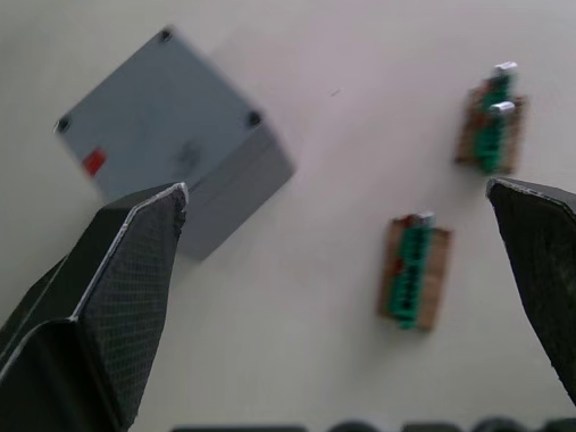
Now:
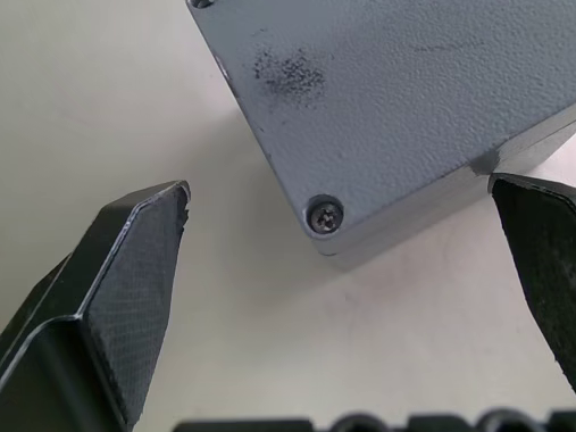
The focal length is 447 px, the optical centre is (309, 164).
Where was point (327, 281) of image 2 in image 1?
[189, 283]
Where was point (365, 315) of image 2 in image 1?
[213, 297]
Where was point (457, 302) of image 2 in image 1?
[261, 274]
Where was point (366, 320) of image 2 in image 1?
[214, 299]
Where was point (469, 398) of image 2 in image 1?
[272, 324]
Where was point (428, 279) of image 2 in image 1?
[245, 265]
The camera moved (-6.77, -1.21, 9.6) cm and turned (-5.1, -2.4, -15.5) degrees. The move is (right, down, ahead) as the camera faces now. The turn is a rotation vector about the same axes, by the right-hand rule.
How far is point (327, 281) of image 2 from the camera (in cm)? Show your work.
Same point in image 1: (189, 283)
Lens distortion: small
With the camera's turn undone = (189, 283) rotated by (5.1, 2.4, 15.5) degrees = (189, 208)
Parallax in x = 189 - 327 = -138 px
Pixels from centre = 189 - 309 = -120 px
Depth = (focal length · move right - pixels from centre · move ahead) / parallax = (447 · (-6.77) - (-120) · 9.6) / (-138) = (-3026.19 - (-1152)) / (-138) = -1874.19 / (-138) = 13.6 cm
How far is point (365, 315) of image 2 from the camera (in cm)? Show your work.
Same point in image 1: (213, 297)
Lens distortion: small
With the camera's turn undone = (213, 297) rotated by (5.1, 2.4, 15.5) degrees = (208, 227)
Parallax in x = 208 - 365 = -157 px
Pixels from centre = 208 - 309 = -101 px
Depth = (focal length · move right - pixels from centre · move ahead) / parallax = (447 · (-6.77) - (-101) · 9.6) / (-157) = (-3026.19 - (-969.6)) / (-157) = -2056.59 / (-157) = 13.1 cm
